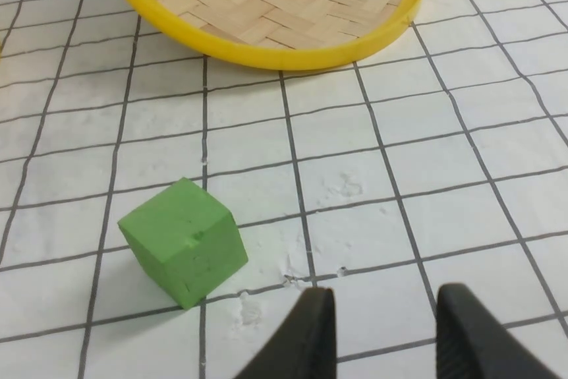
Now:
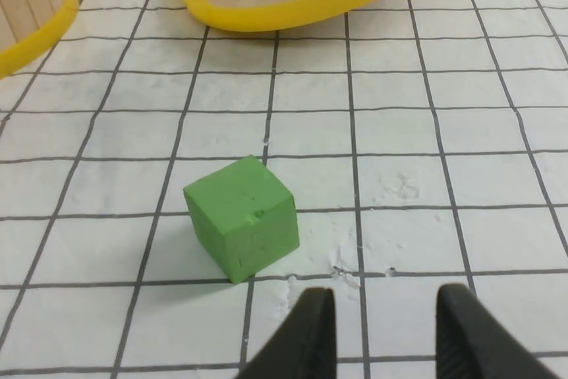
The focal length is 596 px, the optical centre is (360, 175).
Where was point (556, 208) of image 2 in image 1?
[497, 182]
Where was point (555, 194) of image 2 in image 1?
[494, 169]
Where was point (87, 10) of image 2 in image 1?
[9, 56]
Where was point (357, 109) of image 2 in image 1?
[293, 115]
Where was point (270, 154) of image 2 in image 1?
[210, 173]
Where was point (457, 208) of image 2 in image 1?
[401, 198]
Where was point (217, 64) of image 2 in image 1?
[147, 91]
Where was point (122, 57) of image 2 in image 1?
[50, 97]
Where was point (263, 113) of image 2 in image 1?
[199, 133]
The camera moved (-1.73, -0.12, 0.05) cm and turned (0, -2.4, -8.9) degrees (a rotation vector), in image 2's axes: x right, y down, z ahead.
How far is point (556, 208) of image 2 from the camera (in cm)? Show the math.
Match in image 1: (497, 182)
Lens distortion: small
Corrected for the turn = (497, 182) rotated by (0, 2.4, 8.9) degrees = (521, 205)
Parallax in x = 521 - 556 = -35 px
Pixels from centre = 521 - 360 = 161 px
Depth = (focal length * move right - pixels from centre * move ahead) / parallax = (596 * (-1.73) - 161 * 0.05) / (-35) = (-1031.08 - 8.05) / (-35) = -1039.13 / (-35) = 29.7 cm
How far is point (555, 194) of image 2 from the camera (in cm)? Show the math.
Match in image 1: (494, 169)
Lens distortion: small
Corrected for the turn = (494, 169) rotated by (0, 2.4, 8.9) degrees = (520, 192)
Parallax in x = 520 - 555 = -35 px
Pixels from centre = 520 - 360 = 160 px
Depth = (focal length * move right - pixels from centre * move ahead) / parallax = (596 * (-1.73) - 160 * 0.05) / (-35) = (-1031.08 - 8) / (-35) = -1039.08 / (-35) = 29.7 cm
